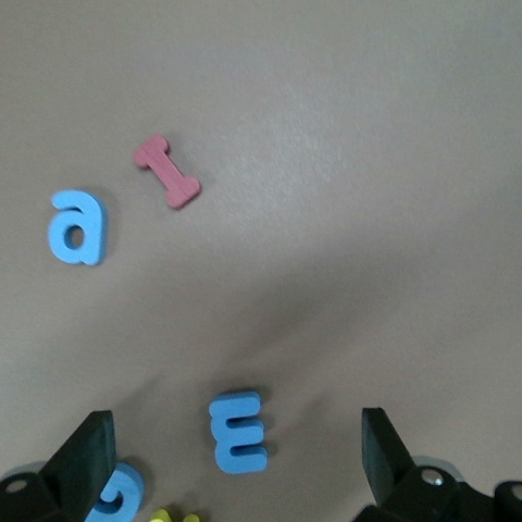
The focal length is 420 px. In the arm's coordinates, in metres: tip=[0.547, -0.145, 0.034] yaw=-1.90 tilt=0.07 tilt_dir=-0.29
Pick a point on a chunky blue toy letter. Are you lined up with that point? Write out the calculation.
Chunky blue toy letter: at (82, 209)
Where the gripper would land: (243, 384)
Error right in the image ≈ -0.071 m
Error up in the image ≈ 0.084 m
Image right, in the arm's axes = (cos(yaw), sin(yaw)) = (cos(-1.90), sin(-1.90)) = (-0.323, -0.946)
Image up, in the arm's axes = (-sin(yaw), cos(yaw)) = (0.946, -0.323)
Move = error right * image right + error up * image up = -0.071 * (-0.323, -0.946) + 0.084 * (0.946, -0.323) = (0.102, 0.040) m
Goal = tip + move = (0.547, -0.145) + (0.102, 0.040) = (0.649, -0.105) m
Length of the move = sqrt(0.102^2 + 0.040^2) = 0.110 m
Lined up (within 0.02 m)? 0.110 >= 0.02, so no
